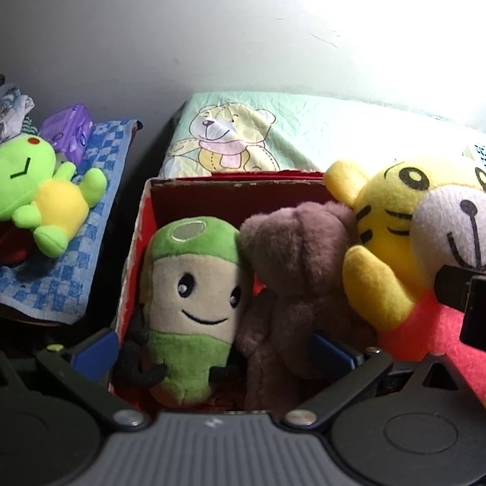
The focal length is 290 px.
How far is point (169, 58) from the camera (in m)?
0.47
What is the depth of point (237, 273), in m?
0.18
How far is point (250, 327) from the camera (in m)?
0.18
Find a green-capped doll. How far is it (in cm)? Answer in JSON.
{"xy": [197, 281], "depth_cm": 16.9}
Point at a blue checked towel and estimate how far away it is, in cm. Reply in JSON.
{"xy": [45, 289], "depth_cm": 34.2}
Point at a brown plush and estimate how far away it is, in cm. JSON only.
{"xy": [296, 249], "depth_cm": 15.5}
